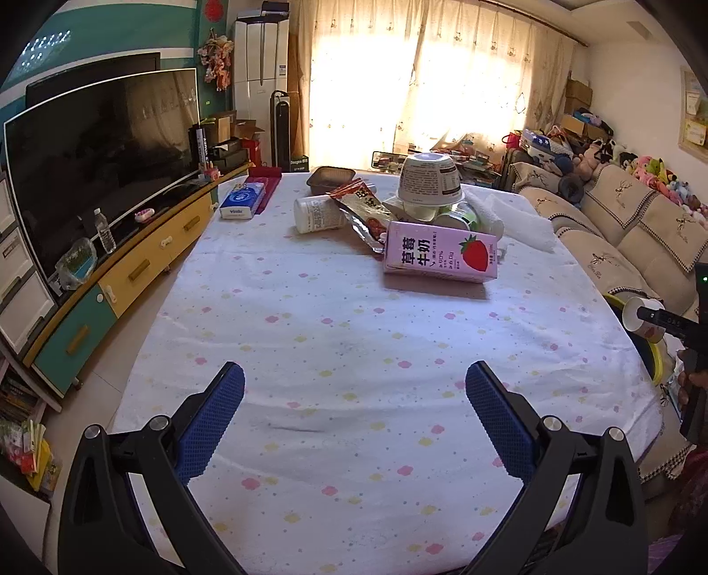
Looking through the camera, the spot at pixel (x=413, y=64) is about 1980 mm away.
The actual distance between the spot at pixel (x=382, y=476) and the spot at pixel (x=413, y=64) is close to 3084 mm.
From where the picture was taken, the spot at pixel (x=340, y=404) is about 193 mm away.
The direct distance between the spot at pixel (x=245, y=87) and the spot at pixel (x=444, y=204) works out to 2583 mm.
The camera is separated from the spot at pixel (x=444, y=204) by 325 mm.
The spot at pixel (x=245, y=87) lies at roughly 1847 mm from the camera.
